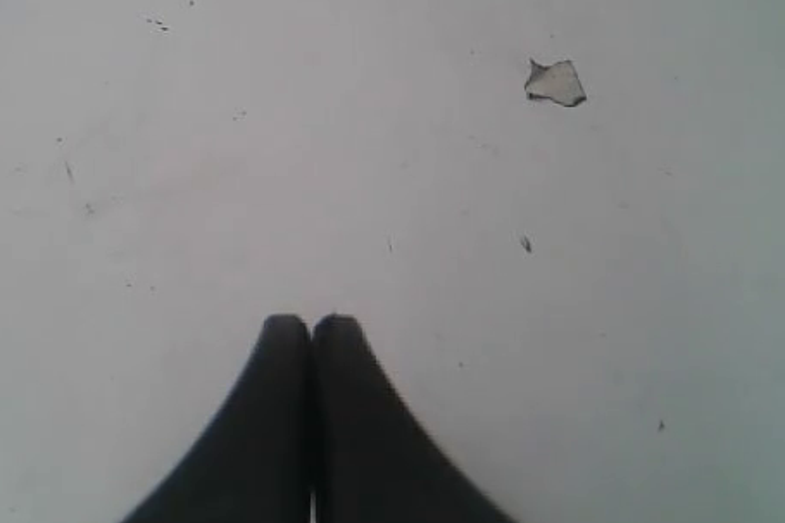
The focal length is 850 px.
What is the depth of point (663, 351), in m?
0.236
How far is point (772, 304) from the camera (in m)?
0.247
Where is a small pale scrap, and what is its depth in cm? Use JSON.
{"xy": [554, 83], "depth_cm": 29.5}
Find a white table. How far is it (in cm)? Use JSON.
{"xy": [94, 35], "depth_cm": 29.8}
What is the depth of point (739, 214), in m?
0.266
